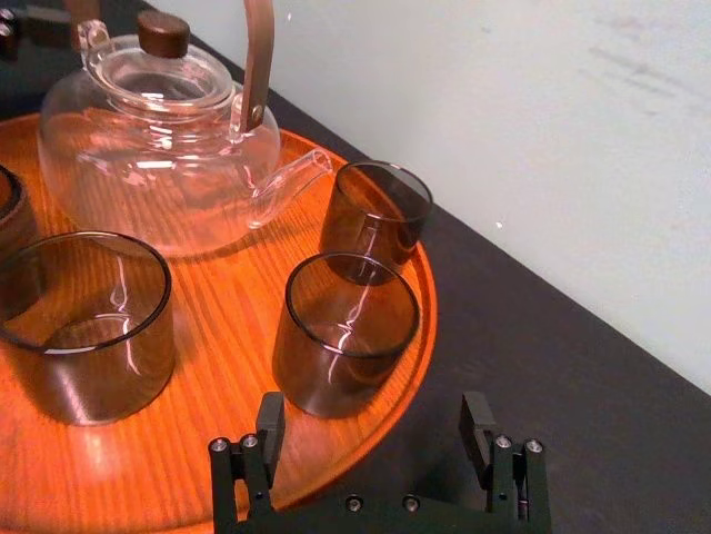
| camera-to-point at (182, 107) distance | 233 millimeters |
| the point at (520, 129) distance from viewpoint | 346 millimeters |
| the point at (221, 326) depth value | 252 millimeters |
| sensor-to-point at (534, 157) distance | 346 millimeters |
